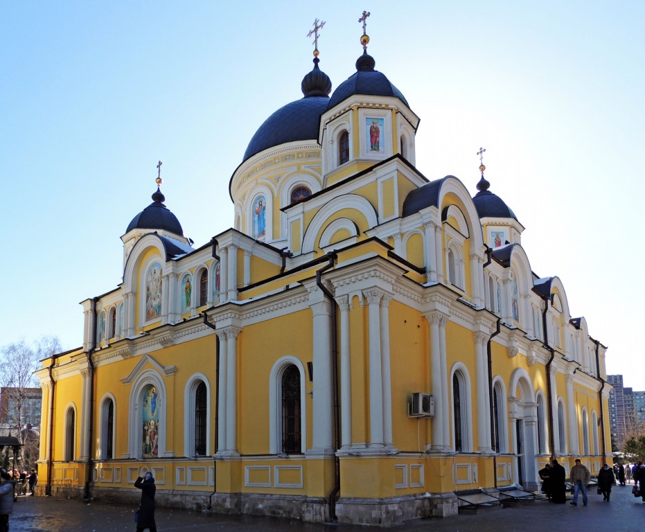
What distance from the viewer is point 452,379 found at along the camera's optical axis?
1628 cm

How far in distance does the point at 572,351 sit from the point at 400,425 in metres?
18.1

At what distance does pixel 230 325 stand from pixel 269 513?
502 cm

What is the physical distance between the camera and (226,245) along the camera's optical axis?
1855 cm

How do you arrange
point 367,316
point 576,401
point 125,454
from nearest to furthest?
1. point 367,316
2. point 125,454
3. point 576,401

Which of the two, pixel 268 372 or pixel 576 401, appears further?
pixel 576 401

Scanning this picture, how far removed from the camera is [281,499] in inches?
593

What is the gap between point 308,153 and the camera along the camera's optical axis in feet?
78.9

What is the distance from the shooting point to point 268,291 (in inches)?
677

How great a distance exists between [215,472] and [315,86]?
1744 centimetres

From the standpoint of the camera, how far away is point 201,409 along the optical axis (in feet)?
61.3

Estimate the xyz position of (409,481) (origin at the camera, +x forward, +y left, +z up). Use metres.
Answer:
(13.83, -1.92, -4.74)

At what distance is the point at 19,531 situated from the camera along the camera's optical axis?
43.8ft

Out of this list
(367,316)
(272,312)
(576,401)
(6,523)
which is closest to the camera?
(6,523)

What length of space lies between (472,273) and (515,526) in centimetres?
769

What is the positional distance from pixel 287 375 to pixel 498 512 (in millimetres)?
6058

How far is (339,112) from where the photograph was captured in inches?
771

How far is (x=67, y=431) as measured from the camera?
24.9 meters

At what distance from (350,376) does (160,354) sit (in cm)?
890

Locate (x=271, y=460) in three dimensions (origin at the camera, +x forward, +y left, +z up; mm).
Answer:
(15711, 1281, -4854)

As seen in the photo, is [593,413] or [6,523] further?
[593,413]

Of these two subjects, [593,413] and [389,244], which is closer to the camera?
[389,244]

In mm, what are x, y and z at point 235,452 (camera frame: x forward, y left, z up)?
(16500, 2272, -4898)
